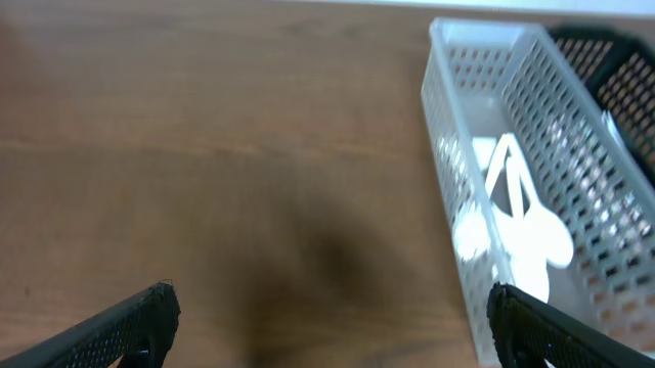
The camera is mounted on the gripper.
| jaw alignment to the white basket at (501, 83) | 21.5 cm to the right, 0.4 cm up |
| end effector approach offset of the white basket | 35.9 cm |
